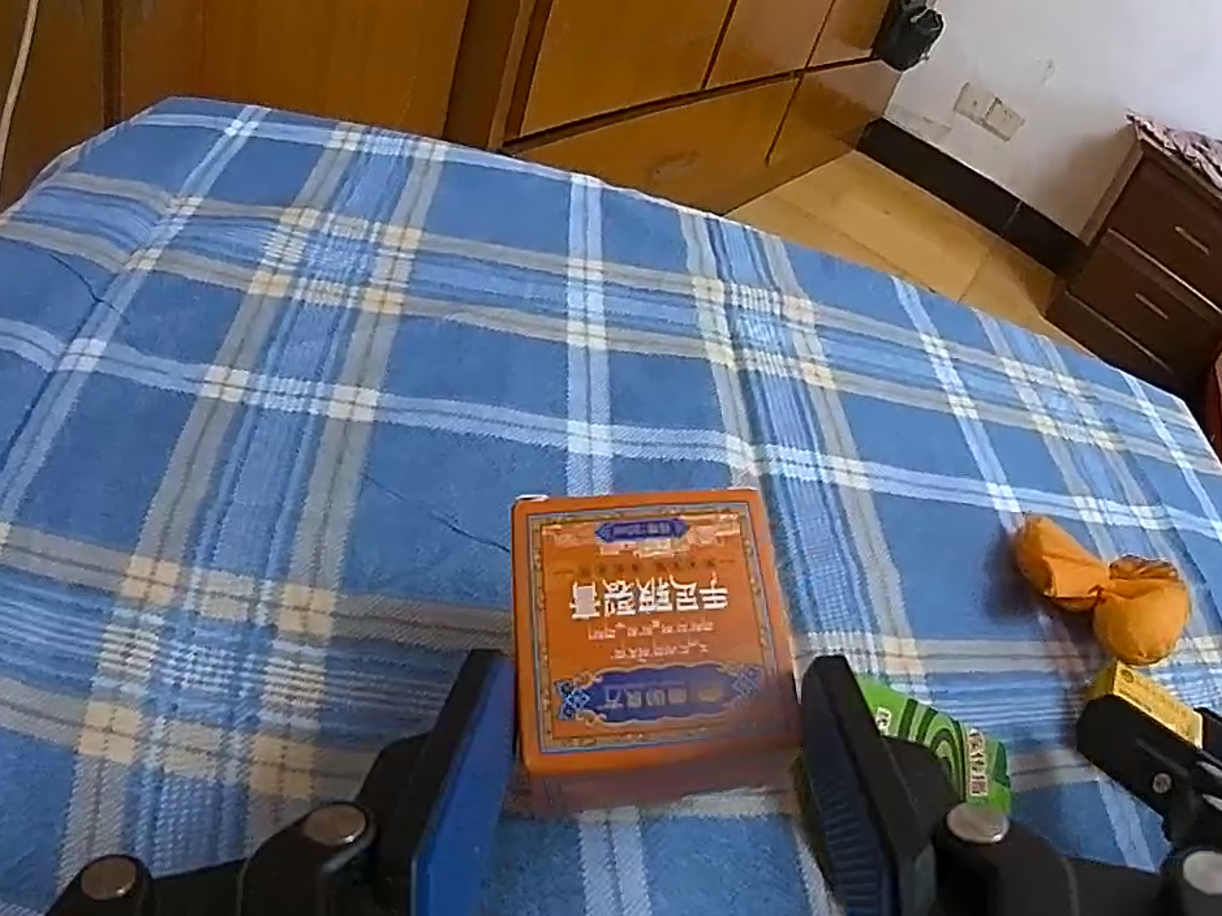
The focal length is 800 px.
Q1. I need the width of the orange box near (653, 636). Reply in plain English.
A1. 44 millimetres, roughly.

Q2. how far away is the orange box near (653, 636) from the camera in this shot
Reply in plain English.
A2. The camera is 124 millimetres from the orange box near (653, 636).

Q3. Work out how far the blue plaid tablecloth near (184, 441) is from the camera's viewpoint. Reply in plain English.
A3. 179 millimetres.

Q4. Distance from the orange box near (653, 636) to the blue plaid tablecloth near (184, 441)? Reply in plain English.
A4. 138 millimetres or so.

